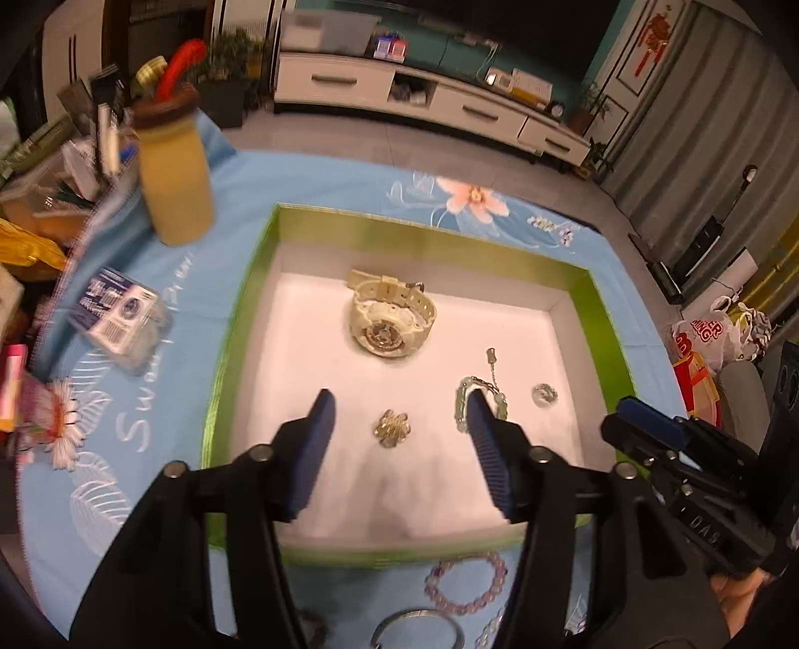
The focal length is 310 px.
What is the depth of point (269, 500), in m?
0.061
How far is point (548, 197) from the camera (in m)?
1.581
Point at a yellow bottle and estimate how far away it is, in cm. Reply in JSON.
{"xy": [173, 165], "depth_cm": 17.7}
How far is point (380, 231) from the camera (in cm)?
21.4
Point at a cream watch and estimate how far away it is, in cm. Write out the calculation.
Pixel: (392, 316)
Endpoints: (351, 309), (431, 326)
Size in the image = √((431 − 351)² + (326 − 309)²) = 82 px
Physical size ≈ 5.6 cm
Distance from the camera = focal length × physical size / size in the image = 310 × 5.6 / 82 = 21.2 cm
